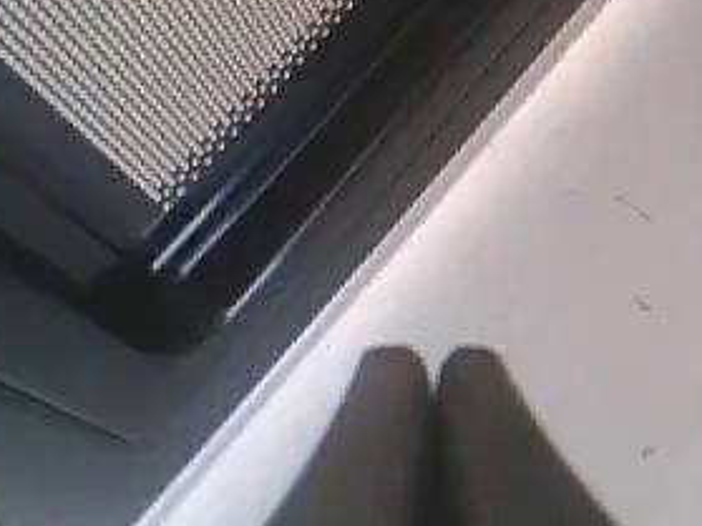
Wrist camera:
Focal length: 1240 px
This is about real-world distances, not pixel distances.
<question>Calculate the distance from pixel x=474, y=222 to pixel x=479, y=187.</question>
<answer>0.4 inches.</answer>
<question>What's the camera depth reading for pixel x=527, y=210?</question>
<answer>12.5 inches.</answer>
<question>Report the depth value at pixel x=230, y=353.</question>
<answer>11.9 inches.</answer>
